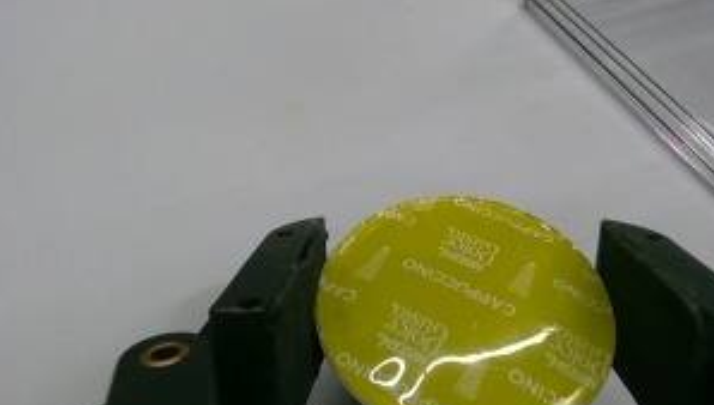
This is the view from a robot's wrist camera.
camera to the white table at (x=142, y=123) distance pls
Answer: Somewhere near 23.0 cm.
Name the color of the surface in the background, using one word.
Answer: White
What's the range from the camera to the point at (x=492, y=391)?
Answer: Its depth is about 8.1 cm.
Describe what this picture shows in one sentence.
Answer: A black gripper holds a yellow-green Dolce Gusto cappuccino capsule between its two jaws above a plain pale surface, with a clear, shiny-edged object at the upper right.
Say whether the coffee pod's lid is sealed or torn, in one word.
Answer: Sealed
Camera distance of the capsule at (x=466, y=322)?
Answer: It's about 8.8 cm away.
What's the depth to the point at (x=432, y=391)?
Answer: Its depth is about 8.1 cm.
